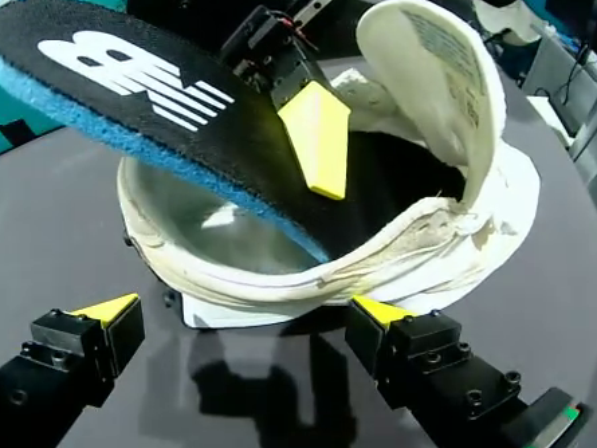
**Question:** I want to know how far the surface at x=361, y=381 is from the camera.
[1] 16.0cm
[2] 10.7cm
**Answer:** 1

**Question:** I want to know how far the surface at x=63, y=181 is from the camera.
[1] 39.3cm
[2] 13.3cm
[3] 7.8cm
[4] 22.9cm
**Answer:** 4

**Question:** I want to know how far the surface at x=248, y=353 is from the camera.
[1] 27.5cm
[2] 6.3cm
[3] 16.8cm
[4] 10.3cm
**Answer:** 3

**Question:** I want to know how far the surface at x=405, y=358 is from the camera.
[1] 7.1cm
[2] 14.7cm
**Answer:** 1

